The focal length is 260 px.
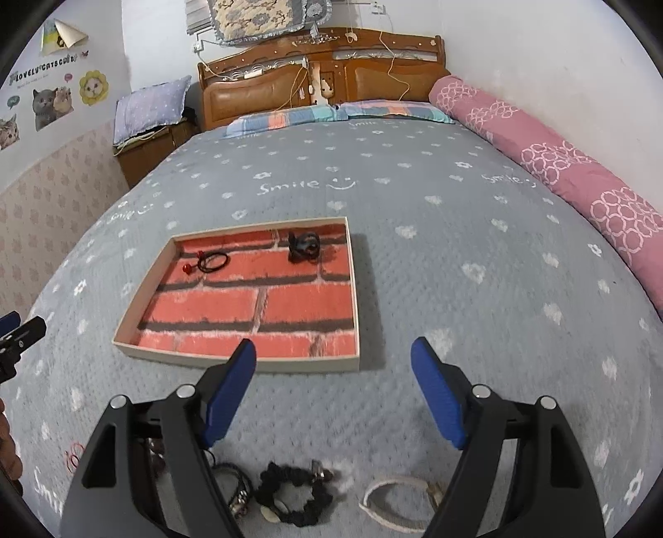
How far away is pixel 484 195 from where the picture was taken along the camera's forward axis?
0.507 meters

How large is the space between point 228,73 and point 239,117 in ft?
1.686

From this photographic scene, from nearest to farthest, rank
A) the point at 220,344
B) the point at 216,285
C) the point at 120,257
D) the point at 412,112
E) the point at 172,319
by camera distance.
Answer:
the point at 220,344 → the point at 172,319 → the point at 216,285 → the point at 120,257 → the point at 412,112

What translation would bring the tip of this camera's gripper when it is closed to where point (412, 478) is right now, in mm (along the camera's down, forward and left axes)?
(134, 22, -65)

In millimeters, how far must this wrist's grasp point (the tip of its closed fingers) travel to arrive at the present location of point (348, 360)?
114

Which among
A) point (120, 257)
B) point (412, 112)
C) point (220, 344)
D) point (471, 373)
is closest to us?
point (471, 373)

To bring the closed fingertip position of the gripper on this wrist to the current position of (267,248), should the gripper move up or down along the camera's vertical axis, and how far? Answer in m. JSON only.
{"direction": "up", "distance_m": 0.076}

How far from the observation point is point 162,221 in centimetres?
54.2

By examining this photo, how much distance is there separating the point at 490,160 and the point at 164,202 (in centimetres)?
107.4

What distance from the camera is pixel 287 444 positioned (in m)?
0.199

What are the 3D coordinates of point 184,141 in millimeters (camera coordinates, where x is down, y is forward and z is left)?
(-922, 1414, 1049)

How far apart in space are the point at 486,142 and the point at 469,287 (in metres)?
0.962

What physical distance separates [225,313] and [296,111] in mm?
1306

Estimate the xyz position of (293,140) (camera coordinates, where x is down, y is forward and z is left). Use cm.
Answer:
(-53.7, 94.0, 16.0)

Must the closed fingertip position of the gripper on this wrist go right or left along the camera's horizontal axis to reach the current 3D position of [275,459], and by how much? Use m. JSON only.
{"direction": "left", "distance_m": 0.054}

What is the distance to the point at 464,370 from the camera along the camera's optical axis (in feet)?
0.770

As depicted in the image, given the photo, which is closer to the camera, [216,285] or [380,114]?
[216,285]

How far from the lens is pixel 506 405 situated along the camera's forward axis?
53 millimetres

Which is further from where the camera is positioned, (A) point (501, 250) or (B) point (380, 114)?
(B) point (380, 114)

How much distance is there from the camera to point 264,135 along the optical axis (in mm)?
1083

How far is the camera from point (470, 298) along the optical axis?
0.304 m

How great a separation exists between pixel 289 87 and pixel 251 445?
1.830 metres

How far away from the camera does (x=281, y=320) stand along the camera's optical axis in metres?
0.305

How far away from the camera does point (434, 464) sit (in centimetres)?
17.0

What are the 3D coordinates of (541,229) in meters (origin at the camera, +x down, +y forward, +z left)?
(-0.089, 0.399, -0.443)

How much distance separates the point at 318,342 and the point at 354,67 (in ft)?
5.906

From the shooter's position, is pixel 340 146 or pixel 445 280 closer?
pixel 445 280
